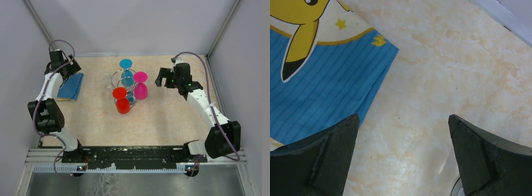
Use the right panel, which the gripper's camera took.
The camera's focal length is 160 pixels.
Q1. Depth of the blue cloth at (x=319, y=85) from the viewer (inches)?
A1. 10.1 inches.

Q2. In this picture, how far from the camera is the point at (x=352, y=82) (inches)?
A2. 10.6 inches.

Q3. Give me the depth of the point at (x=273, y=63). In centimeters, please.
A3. 23.4 centimeters.

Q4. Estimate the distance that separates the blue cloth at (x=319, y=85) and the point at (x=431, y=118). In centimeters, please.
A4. 22.0 centimeters.

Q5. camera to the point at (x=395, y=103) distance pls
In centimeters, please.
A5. 31.2 centimeters.

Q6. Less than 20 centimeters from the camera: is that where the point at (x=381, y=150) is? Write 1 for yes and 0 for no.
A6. 0

